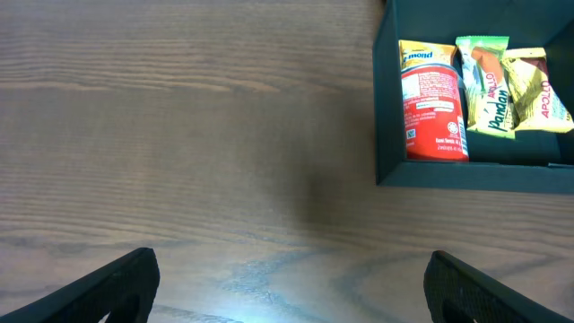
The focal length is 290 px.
Relative to the gripper, the yellow snack packet @ column 544, row 116 is on the right.
Measured from the fingertips, the box @ column 431, row 17 is 0.331 m away.
Counting only the direction the gripper points, the yellow snack packet @ column 544, row 116 is ahead of the jaw tips by 0.209 m.
